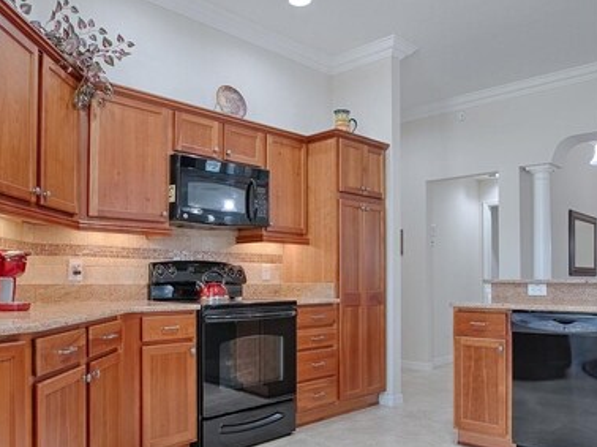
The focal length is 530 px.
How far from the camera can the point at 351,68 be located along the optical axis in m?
4.97

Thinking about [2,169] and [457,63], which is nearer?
[2,169]

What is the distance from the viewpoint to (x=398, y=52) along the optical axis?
184 inches

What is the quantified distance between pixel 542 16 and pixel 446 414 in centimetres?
316

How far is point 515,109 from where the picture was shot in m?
5.40

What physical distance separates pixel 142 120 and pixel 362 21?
1.95 meters

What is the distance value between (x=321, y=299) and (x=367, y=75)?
213 cm

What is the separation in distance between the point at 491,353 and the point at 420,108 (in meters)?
3.66

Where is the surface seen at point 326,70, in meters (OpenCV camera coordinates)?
(0.27, -1.42, 5.06)

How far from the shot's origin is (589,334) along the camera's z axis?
2.83m

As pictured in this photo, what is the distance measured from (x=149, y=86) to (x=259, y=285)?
1.70 m

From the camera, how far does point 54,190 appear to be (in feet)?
9.31

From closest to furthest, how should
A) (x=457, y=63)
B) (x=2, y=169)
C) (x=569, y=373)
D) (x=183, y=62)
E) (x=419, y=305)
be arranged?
(x=2, y=169) → (x=569, y=373) → (x=183, y=62) → (x=457, y=63) → (x=419, y=305)

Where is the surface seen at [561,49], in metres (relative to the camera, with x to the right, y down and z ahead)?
(2.28, -1.49, 4.58)

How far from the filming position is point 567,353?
114 inches

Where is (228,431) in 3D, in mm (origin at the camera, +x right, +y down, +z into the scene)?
(-428, 1284, 3196)

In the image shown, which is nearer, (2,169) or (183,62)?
(2,169)

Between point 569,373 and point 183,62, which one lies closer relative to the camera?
point 569,373

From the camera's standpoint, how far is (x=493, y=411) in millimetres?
3162

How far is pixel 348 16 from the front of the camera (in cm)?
422

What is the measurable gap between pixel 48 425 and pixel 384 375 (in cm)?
302

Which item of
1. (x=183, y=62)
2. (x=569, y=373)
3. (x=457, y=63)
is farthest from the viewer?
(x=457, y=63)

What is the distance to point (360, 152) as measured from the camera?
14.5ft
